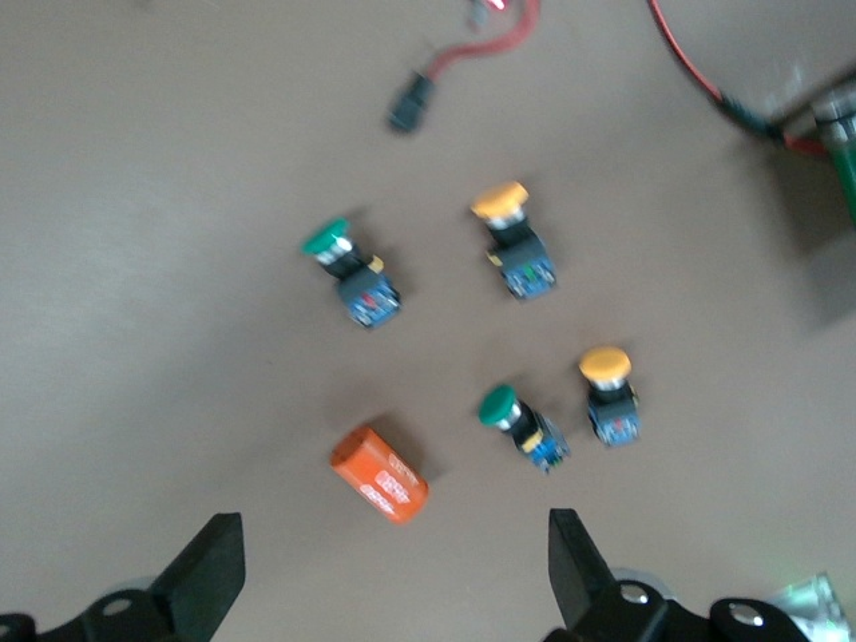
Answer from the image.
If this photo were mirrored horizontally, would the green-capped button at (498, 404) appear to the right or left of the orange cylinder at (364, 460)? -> left
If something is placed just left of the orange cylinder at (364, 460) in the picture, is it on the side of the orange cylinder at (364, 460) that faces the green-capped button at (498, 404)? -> no
